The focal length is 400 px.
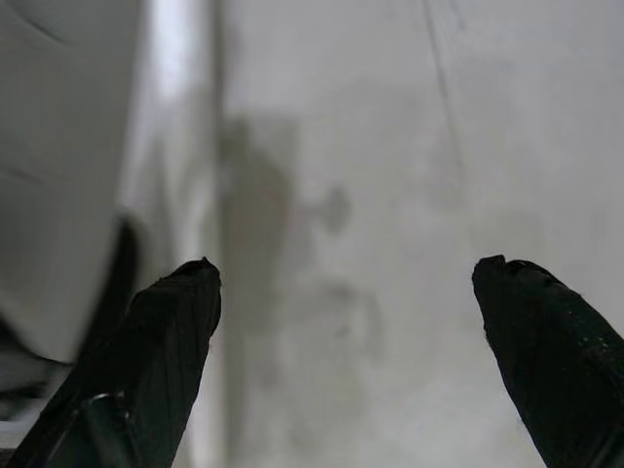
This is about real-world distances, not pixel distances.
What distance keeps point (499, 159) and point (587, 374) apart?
36.7 centimetres

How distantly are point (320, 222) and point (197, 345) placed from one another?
10.88 inches

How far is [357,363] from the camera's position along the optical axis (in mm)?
389

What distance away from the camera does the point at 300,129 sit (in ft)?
1.121

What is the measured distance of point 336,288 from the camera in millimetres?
373

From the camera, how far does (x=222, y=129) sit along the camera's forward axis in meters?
0.322

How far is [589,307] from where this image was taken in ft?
0.239

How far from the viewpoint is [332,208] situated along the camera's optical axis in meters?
0.361

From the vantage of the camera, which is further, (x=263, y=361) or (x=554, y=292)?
(x=263, y=361)

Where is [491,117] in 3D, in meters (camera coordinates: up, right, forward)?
(0.109, 0.176, 0.381)

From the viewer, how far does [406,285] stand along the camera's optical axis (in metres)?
0.388

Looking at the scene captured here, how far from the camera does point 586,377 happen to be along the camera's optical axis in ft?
0.211

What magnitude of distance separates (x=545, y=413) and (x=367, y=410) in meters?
0.357

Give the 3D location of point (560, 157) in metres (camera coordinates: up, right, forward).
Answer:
(0.074, 0.257, 0.404)

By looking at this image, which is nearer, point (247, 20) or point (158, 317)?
point (158, 317)

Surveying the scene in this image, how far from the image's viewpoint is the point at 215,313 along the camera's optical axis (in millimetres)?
106

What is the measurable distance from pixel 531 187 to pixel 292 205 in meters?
0.247

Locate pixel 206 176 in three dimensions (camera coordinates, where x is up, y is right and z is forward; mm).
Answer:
(41, -79, 305)

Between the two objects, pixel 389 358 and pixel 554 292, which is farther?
pixel 389 358

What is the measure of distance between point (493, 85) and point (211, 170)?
0.276 metres

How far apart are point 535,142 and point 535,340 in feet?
1.254
